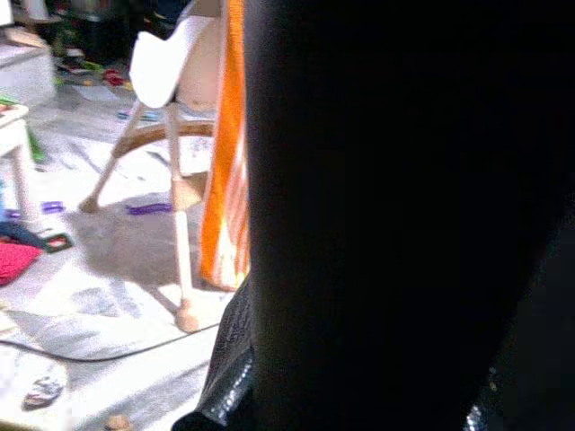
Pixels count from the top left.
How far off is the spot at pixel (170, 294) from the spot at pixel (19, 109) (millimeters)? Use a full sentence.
In the real scene, the spot at pixel (19, 109) and the spot at pixel (170, 294) are separated by 666mm, point to point.

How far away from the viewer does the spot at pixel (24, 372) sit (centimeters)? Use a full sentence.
Seen from the camera, the spot at pixel (24, 372) lies at a depth of 83.8cm.

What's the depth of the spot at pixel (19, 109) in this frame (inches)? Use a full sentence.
The spot at pixel (19, 109) is at a depth of 39.8in.

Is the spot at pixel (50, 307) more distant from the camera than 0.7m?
yes

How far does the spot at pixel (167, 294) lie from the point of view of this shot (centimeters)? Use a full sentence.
The spot at pixel (167, 294) is at a depth of 109.6cm.

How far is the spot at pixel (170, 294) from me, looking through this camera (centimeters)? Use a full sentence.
The spot at pixel (170, 294) has a depth from the camera of 110.1cm.

